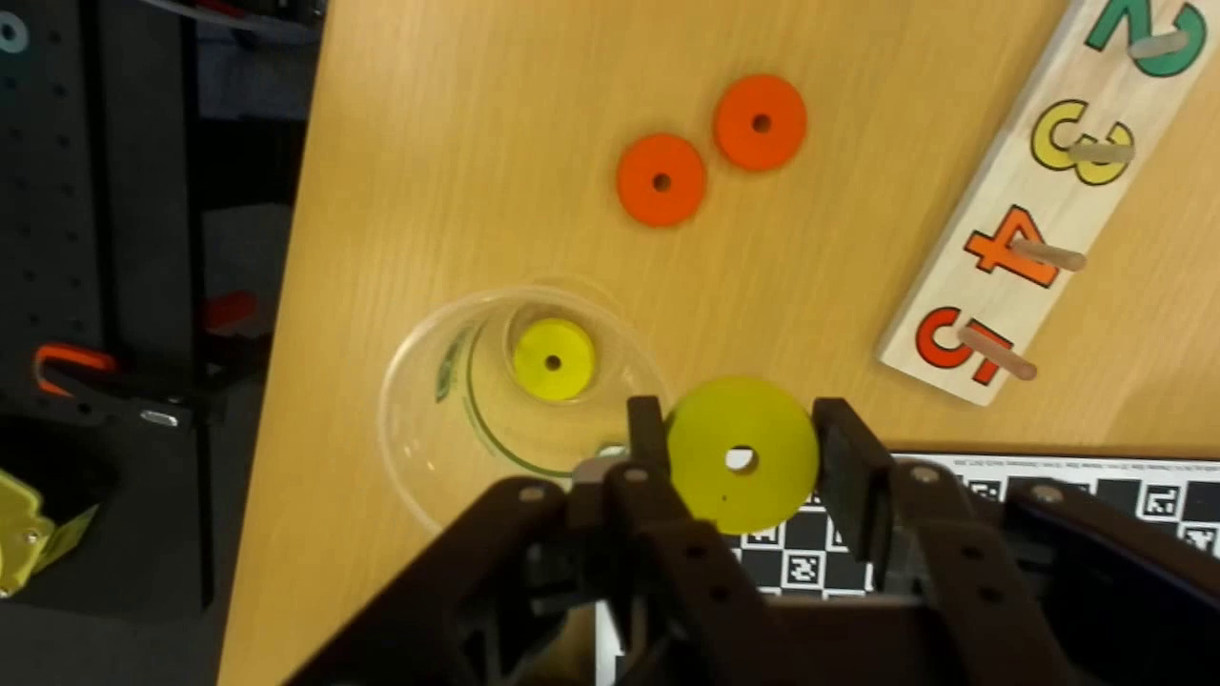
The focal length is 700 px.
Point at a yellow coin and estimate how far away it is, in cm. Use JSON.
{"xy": [553, 355], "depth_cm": 30.9}
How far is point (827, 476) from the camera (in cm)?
15.7
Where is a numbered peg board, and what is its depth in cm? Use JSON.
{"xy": [1103, 96], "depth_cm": 27.1}
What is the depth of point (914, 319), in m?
0.298
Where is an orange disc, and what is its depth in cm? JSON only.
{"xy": [760, 110], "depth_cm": 27.9}
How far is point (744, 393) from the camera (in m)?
0.163
